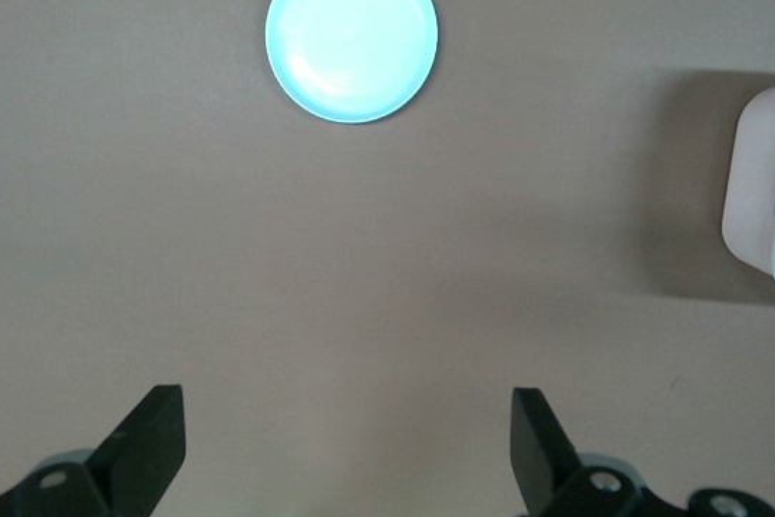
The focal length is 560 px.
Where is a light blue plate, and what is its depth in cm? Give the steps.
Location: (350, 22)
Opposite edges: (266, 34), (437, 34)
Size in the image = 437 - 266 = 171 px
True size ~ 18.4 cm
Depth = focal length * true size / size in the image = 560 * 18.4 / 171 = 60.3 cm
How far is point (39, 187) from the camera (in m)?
0.646
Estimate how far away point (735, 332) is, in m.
0.643
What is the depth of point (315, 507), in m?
0.691
